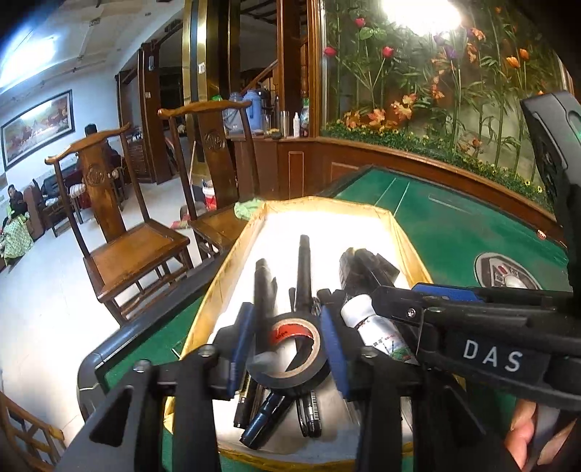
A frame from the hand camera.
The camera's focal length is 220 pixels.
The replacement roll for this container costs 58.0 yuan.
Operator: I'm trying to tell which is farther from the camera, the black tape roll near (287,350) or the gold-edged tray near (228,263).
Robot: The gold-edged tray is further away.
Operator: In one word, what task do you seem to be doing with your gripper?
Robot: Grasping
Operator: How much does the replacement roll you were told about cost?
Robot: The replacement roll costs 58.0 yuan.
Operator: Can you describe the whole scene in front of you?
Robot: A black gripper is reaching into a container holding a ring-shaped roll and several dark, pen-like items. The container sits on a felt-topped table with a padded rim. Behind it are chairs, a floral wall display and a framed picture in a bright room.
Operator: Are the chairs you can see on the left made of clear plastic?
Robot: No, they're brown wood.
